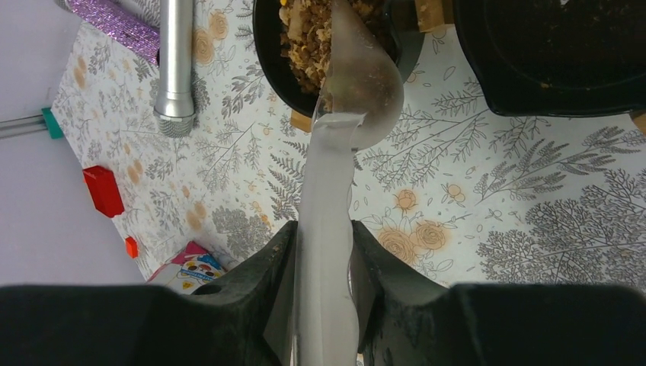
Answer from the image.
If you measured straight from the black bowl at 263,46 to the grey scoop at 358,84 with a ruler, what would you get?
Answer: Around 14.0 centimetres.
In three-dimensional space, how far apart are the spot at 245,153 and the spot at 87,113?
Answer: Around 45.5 centimetres.
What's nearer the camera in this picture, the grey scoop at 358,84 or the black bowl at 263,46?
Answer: The grey scoop.
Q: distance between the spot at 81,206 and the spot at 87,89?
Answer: Around 37.1 centimetres.
